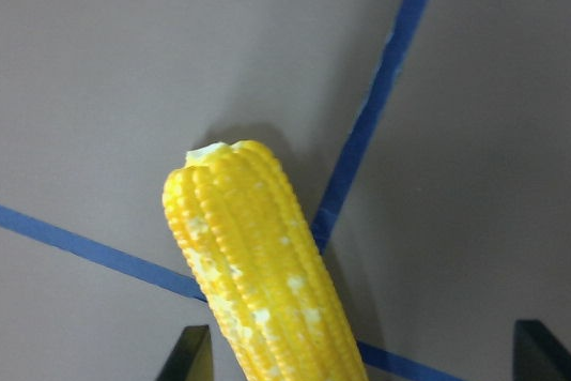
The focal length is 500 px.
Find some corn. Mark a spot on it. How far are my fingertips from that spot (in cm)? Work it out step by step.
Where the fingertips would meet: pixel (358, 334), depth ≈ 16.0 cm
Corn: pixel (237, 224), depth ≈ 17.6 cm
Ahead = object depth − fingertip depth = 17.6 − 16.0 = 1.6 cm
Right of the fingertips ≈ -4.2 cm
Down from the fingertips ≈ -3.3 cm
Total distance = √(ahead² + right² + down²) = √(1.6² + (-4.2)² + (-3.3)²) = 5.6 cm
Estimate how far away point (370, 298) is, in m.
0.234
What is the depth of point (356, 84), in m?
0.216
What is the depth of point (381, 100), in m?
0.217
